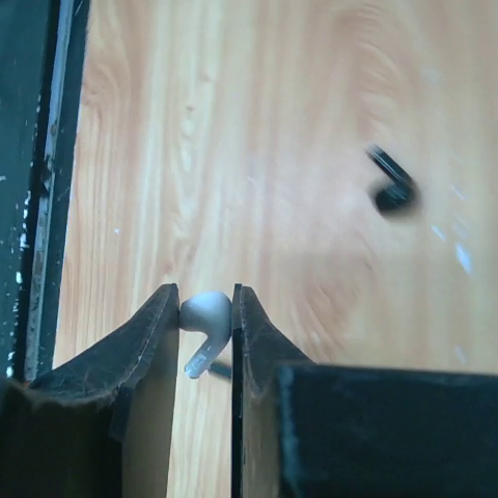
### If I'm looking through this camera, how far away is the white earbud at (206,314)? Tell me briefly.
It's 13.2 centimeters away.

